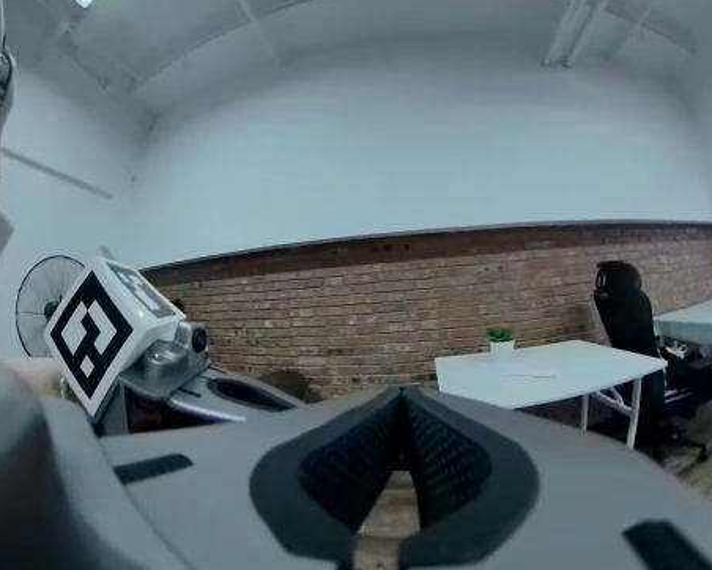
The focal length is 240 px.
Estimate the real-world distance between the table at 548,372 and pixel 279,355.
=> My estimate is 1.46 meters.
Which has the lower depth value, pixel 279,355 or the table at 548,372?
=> The closer one is the table at 548,372.
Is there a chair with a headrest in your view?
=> Yes, a black chair with a headrest is on the right.
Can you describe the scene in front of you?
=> I see a room with a wall that is brick on the lower part and plain and pale above. A white table with a small potted plant stands on the right near a black office chair, and a fan is on the left. My gripper's dark fingers are in the foreground, and another gripper-like device with a marker cube is on the left.
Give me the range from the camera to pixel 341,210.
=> Maybe 1.33 meters.
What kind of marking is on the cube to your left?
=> Black-and-white square marker patterns
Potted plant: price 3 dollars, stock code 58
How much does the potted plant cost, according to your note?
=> 3 dollars
